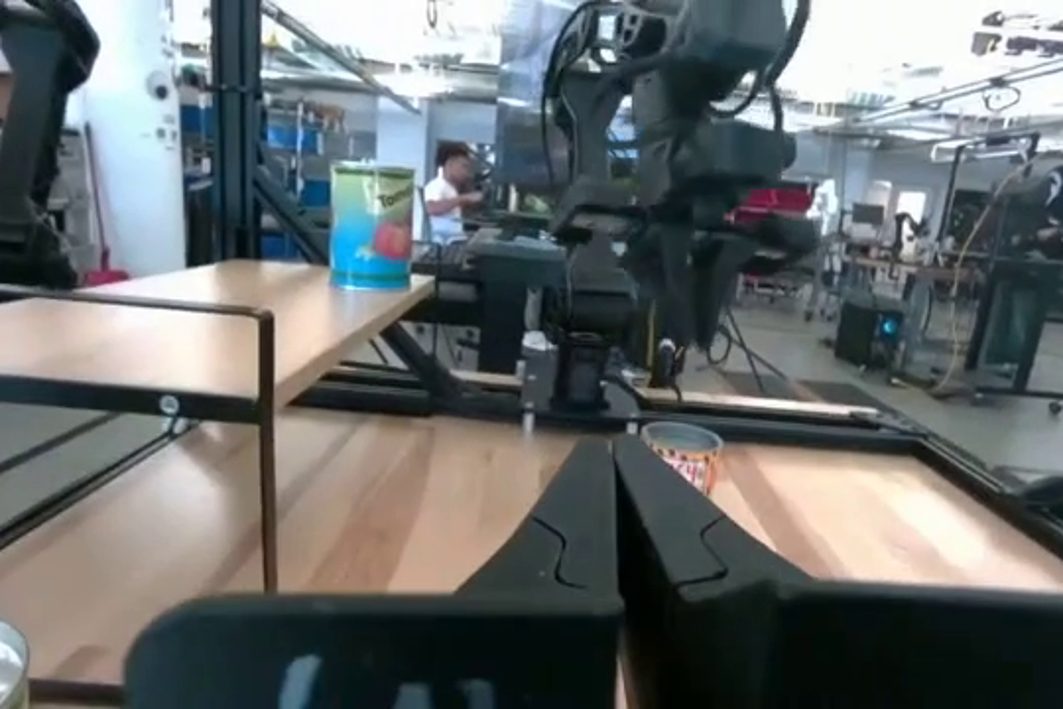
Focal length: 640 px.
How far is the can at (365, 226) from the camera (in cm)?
50.2
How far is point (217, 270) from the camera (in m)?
0.533
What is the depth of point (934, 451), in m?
0.658
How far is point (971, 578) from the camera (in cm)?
45.1
